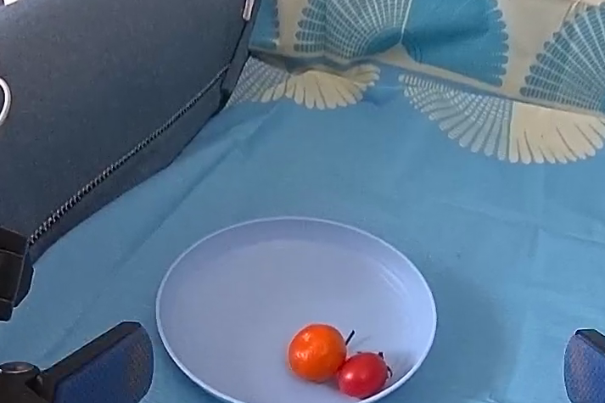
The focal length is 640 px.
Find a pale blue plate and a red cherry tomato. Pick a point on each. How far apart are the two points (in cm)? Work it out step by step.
Pale blue plate: pixel (248, 291), depth ≈ 46.8 cm
Red cherry tomato: pixel (362, 372), depth ≈ 38.9 cm
Gap across the image ≈ 9.3 cm
Depth gap = 46.8 - 38.9 = 7.9 cm
Total distance = √(gap across the image² + depth gap²) = √(9.3² + 7.9²) = 12.2 cm
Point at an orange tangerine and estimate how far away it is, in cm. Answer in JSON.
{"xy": [316, 350], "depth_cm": 39.6}
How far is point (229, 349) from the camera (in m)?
0.419
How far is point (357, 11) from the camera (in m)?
0.750
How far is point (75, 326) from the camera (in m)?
0.418
